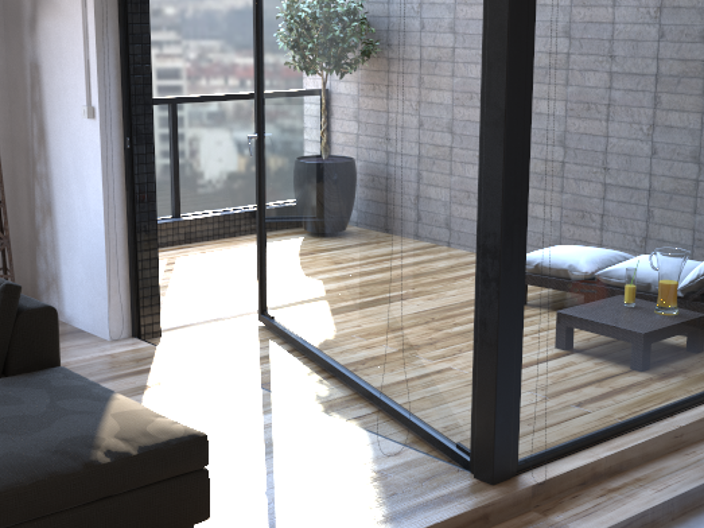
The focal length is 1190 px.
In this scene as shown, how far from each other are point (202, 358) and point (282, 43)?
5.34 feet

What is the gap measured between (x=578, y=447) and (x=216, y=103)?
5.00 metres

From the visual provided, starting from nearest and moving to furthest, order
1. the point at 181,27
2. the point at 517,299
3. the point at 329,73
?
the point at 517,299 < the point at 329,73 < the point at 181,27

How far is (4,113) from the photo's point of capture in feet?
21.9

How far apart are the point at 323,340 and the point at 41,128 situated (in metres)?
1.97

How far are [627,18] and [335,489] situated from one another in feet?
6.77

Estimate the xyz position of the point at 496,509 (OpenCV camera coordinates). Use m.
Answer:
(0.52, 0.88, 4.25)

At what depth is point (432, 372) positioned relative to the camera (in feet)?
15.7

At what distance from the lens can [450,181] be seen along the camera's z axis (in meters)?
4.51

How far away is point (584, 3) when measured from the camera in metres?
4.30

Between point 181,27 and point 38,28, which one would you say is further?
point 181,27

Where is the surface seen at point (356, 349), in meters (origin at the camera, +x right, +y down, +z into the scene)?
(0.02, 0.39, 5.48)

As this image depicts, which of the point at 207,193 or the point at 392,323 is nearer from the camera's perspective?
the point at 392,323

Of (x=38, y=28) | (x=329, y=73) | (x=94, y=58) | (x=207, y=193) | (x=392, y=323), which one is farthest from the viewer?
(x=207, y=193)

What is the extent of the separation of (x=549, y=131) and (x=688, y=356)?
1.45 m

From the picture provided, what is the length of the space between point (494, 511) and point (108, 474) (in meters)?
1.40

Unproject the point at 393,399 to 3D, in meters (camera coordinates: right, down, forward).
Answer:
(0.18, 0.59, 5.15)

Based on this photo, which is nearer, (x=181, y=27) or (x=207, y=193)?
(x=207, y=193)

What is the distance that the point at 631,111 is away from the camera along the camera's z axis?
459cm

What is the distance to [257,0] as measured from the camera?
6.26 m

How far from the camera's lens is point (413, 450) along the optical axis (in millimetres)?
4702

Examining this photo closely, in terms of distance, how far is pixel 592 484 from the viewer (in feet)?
15.1

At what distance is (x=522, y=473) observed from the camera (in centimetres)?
447
